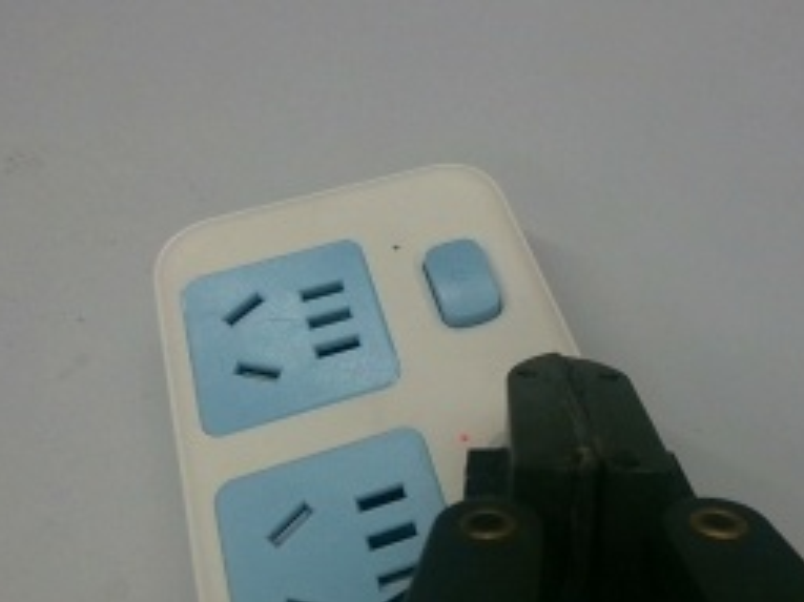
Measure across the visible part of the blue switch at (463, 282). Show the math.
Real size ≈ 1.2 cm
Endpoints: (432, 294), (494, 271)
Apparent size = √((494 - 432)² + (294 - 271)²) = 66 px
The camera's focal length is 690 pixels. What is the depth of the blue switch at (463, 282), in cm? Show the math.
Distance from the camera = focal length × real size / apparent size = 690 × 1.2 / 66 = 12.5 cm
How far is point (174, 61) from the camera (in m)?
0.203
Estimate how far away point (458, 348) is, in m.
0.122
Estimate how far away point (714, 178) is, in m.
0.183
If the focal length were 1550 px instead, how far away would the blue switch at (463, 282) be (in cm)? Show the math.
Distance from the camera = focal length × real size / apparent size = 1550 × 1.2 / 66 = 28.2 cm
